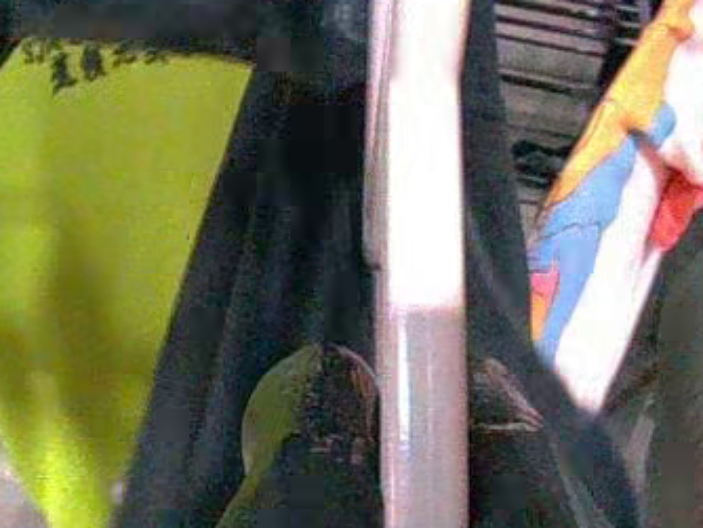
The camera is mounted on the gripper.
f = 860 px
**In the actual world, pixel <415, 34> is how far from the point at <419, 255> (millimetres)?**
19 mm.

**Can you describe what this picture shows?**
It is a blurry close-up of a pale upright bar in front of dark material, with a yellow-green panel on the left and a multicoloured surface in orange, blue, white and red on the right.

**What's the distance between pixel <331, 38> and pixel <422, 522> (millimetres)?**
90 mm.

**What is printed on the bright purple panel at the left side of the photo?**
The panel is yellow-green, with dark markings near its top.

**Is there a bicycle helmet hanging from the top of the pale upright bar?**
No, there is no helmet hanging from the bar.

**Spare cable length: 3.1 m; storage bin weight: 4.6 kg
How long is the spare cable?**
The spare cable is 3.1 m long.

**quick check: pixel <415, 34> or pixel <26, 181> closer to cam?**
Pixel <415, 34>.

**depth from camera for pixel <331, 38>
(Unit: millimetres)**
134 mm.

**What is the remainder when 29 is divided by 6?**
The remainder is 5.

